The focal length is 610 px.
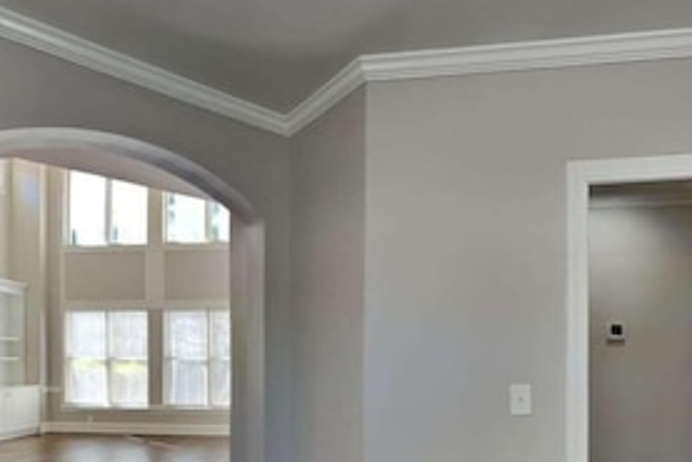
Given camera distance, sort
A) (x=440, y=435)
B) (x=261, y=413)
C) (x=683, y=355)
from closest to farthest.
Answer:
(x=440, y=435) → (x=261, y=413) → (x=683, y=355)

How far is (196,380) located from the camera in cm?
981

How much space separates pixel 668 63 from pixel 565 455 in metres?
1.63

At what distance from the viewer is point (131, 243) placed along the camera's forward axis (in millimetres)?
10423

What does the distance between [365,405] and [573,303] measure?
0.96m

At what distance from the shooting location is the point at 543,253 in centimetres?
253

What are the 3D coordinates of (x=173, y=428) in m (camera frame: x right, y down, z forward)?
(-2.82, 3.28, 9.52)

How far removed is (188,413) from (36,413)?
250cm

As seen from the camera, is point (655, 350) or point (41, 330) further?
point (41, 330)

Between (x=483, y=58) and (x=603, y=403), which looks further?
(x=603, y=403)

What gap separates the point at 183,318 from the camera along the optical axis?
33.1 ft

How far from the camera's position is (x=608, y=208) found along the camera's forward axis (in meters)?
4.83

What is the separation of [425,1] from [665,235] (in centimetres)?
337

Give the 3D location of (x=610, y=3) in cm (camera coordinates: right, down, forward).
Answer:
(95, -77, 237)

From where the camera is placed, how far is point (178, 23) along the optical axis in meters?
2.54

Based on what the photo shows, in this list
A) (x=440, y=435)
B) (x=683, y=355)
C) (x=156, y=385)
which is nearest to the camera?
(x=440, y=435)

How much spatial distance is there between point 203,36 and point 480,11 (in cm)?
108

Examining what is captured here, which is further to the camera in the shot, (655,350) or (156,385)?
(156,385)

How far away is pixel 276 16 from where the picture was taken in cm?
248

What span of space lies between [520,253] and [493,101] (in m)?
0.65

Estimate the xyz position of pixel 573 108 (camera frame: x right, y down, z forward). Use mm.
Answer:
(941, -466, 2641)

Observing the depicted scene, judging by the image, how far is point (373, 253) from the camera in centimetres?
266

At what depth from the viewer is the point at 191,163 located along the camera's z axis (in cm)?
301
